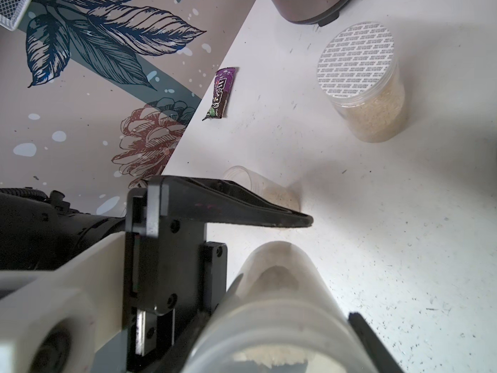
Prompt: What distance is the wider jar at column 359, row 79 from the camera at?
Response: ~24.8cm

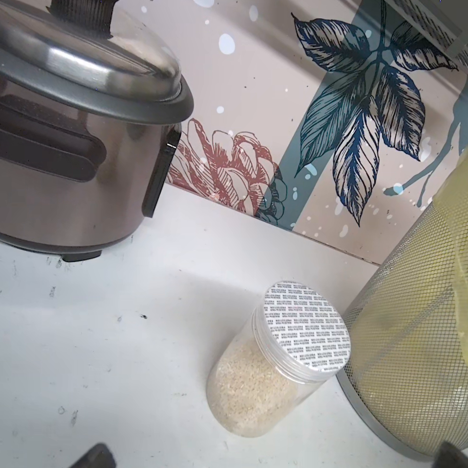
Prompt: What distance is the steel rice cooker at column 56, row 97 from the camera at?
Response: ~21.0cm

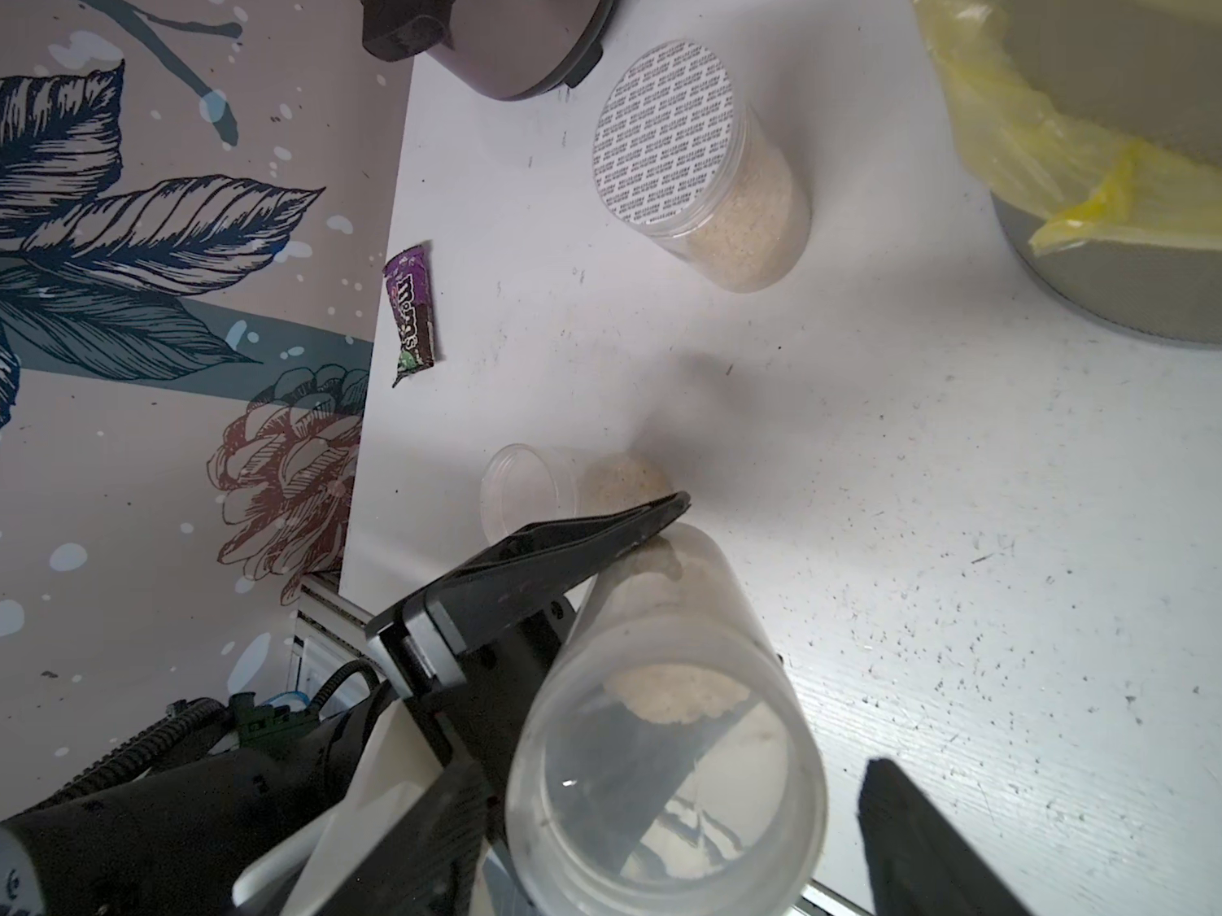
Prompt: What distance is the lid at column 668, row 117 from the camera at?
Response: ~26.9cm

